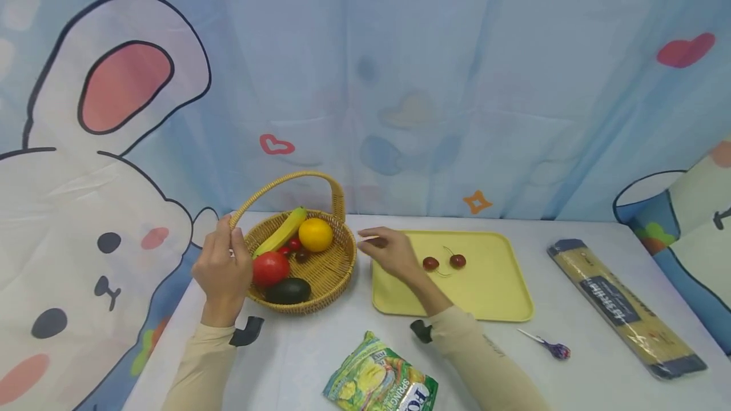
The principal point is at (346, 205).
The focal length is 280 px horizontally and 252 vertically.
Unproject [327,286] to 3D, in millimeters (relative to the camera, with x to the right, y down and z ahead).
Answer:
(-40, 193, 600)

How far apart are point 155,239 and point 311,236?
1.005 feet

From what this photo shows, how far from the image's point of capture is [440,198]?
67.5cm

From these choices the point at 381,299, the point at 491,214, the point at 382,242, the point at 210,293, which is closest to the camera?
the point at 210,293

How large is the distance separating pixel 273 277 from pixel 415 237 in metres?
0.336

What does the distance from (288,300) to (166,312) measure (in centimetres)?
29.2

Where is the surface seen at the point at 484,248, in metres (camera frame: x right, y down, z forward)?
(0.317, 0.108, 0.643)

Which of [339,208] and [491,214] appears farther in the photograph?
[491,214]

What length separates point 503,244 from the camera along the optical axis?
64.3cm

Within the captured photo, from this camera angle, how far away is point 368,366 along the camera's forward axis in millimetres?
471

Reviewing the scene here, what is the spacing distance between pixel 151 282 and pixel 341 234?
40.0cm

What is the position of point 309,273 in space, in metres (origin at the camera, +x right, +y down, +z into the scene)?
(-0.081, 0.168, 0.627)

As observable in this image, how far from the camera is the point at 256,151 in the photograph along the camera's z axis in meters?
0.583

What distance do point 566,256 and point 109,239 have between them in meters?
0.876

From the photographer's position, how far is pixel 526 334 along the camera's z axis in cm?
50.2

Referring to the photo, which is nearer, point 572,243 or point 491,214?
point 572,243

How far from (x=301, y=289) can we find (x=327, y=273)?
0.090 metres

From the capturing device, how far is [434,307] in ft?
1.379

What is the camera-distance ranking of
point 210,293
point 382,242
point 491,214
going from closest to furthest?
point 210,293 < point 382,242 < point 491,214

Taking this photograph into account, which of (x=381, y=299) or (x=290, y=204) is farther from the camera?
(x=290, y=204)

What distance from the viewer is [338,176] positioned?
65.6 centimetres

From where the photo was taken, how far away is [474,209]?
26.87 inches

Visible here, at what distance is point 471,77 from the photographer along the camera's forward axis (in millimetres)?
441
